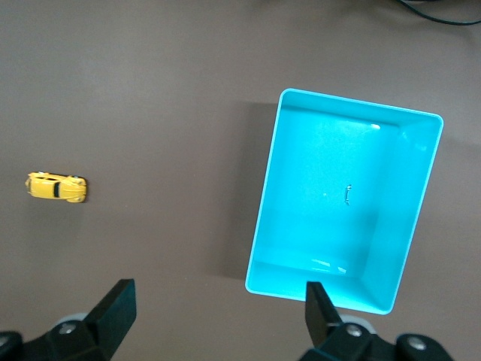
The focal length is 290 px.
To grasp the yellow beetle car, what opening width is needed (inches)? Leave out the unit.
1.7
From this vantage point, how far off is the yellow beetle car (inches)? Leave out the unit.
19.4
